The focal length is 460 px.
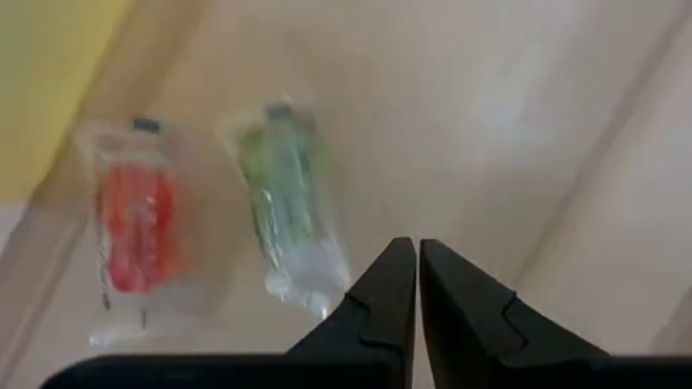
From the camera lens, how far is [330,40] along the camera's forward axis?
6.09 inches

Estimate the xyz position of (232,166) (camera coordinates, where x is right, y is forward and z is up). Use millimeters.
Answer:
(-39, 163, 10)

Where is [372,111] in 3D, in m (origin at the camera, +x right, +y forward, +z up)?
(0.009, 0.157, 0.029)

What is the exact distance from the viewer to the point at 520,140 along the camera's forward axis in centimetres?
15.3

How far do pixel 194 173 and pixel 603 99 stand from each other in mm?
144

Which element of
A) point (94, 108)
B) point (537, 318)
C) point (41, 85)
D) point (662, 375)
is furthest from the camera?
point (94, 108)

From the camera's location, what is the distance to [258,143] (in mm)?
161

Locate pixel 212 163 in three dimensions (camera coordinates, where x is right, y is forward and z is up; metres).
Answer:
(-0.046, 0.164, 0.011)

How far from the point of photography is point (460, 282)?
0.263 feet

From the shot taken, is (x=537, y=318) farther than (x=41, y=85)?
No

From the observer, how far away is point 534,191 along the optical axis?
6.11 inches

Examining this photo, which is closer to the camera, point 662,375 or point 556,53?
point 662,375

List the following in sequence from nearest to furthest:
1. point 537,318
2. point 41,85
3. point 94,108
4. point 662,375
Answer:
point 662,375 < point 537,318 < point 41,85 < point 94,108

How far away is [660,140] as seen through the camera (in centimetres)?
14.9

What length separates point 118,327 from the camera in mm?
175

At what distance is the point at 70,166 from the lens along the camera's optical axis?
168 millimetres

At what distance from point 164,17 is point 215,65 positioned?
0.93 inches

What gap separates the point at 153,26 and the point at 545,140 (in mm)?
140

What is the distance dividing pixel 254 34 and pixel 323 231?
7.2cm

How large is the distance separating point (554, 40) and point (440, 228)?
75mm

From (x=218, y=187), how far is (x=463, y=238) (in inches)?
3.46

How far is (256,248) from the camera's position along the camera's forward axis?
0.166 meters
